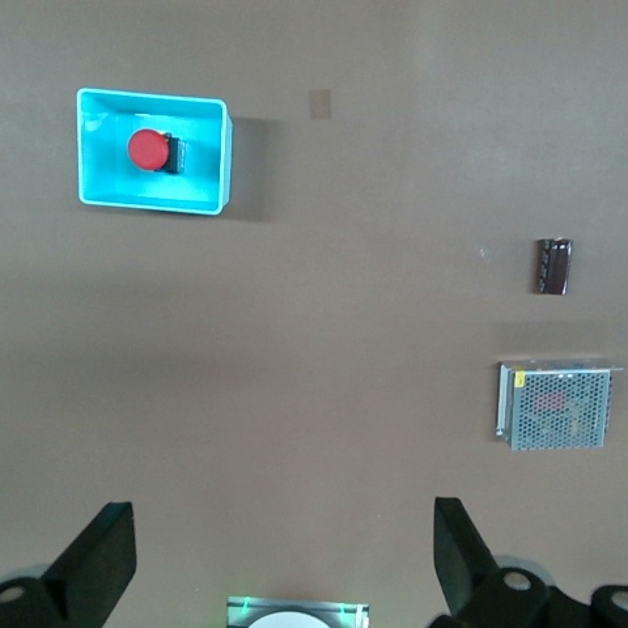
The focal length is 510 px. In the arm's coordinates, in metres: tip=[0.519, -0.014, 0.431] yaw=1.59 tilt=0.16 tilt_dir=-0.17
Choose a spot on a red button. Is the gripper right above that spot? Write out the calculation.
Red button: pixel (148, 144)
Going straight down, the gripper lands at: (321, 281)
Offset right in the image ≈ -0.159 m
Offset up in the image ≈ 0.147 m
Image right, in the arm's axes = (cos(yaw), sin(yaw)) = (cos(1.59), sin(1.59)) = (-0.019, 1.000)
Image up, in the arm's axes = (-sin(yaw), cos(yaw)) = (-1.000, -0.019)
Move = offset right · image right + offset up · image up = -0.159 · (-0.019, 1.000) + 0.147 · (-1.000, -0.019) = (-0.144, -0.162) m
Target = tip + move = (0.519, -0.014) + (-0.144, -0.162) = (0.375, -0.176) m
Distance to move = √((-0.144)² + (-0.162)²) = 0.217 m
Lined up (within 0.02 m)? 0.217 ≥ 0.02, so no
